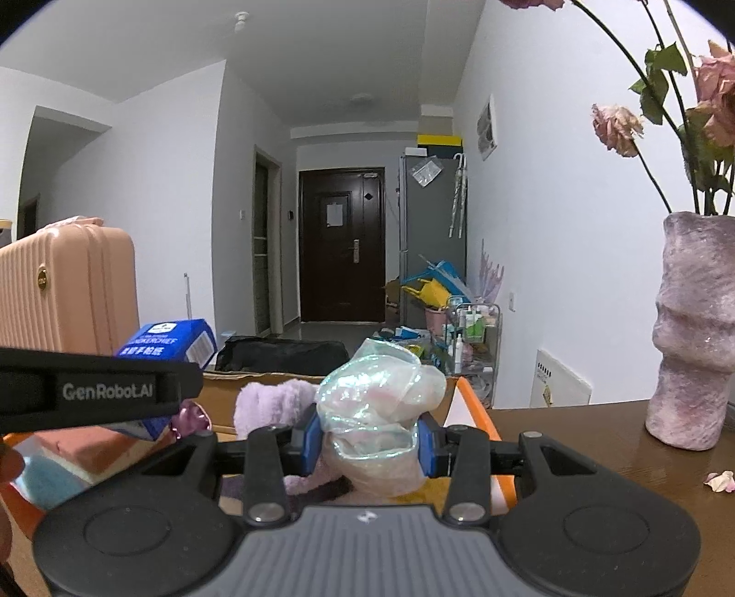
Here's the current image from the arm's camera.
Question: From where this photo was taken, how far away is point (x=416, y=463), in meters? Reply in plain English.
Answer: The camera sees point (x=416, y=463) at a depth of 0.121 meters.

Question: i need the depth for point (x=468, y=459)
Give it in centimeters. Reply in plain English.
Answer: Relative to the camera, point (x=468, y=459) sits at a depth of 7.9 centimeters.

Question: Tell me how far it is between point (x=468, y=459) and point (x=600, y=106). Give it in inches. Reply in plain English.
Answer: Measured in 3D, the distance from point (x=468, y=459) to point (x=600, y=106) is 16.4 inches.

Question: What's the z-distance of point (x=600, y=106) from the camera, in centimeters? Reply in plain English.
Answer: From the viewpoint of this photo, point (x=600, y=106) is 25.8 centimeters away.

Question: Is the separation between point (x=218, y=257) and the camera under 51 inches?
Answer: no

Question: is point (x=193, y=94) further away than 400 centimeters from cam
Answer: no

